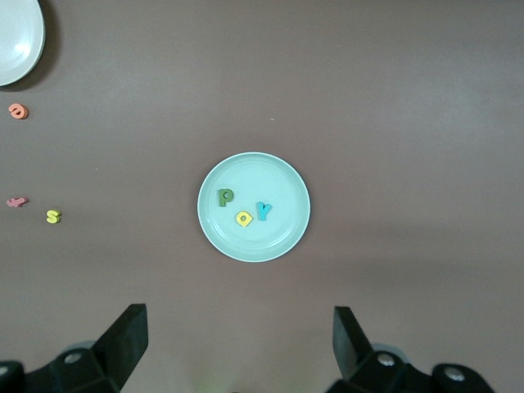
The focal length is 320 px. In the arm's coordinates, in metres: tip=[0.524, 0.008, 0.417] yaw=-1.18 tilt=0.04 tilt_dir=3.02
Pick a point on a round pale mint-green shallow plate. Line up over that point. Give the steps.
Round pale mint-green shallow plate: pixel (257, 178)
Spot straight below the gripper: (260, 195)
Gap right in the picture ≈ -0.005 m
Gap up in the picture ≈ 0.032 m
Picture right, in the arm's axes = (cos(yaw), sin(yaw)) = (cos(-1.18), sin(-1.18)) = (0.381, -0.925)
Picture up, in the arm's axes = (-sin(yaw), cos(yaw)) = (0.925, 0.381)
Move = gap right × picture right + gap up × picture up = -0.005 × (0.381, -0.925) + 0.032 × (0.925, 0.381) = (0.028, 0.017) m
Goal = tip + move = (0.524, 0.008) + (0.028, 0.017) = (0.552, 0.025) m
Length of the move = √(0.028² + 0.017²) = 0.033 m
Lined up to begin with (within 0.02 m)? 0.033 ≥ 0.02, so no
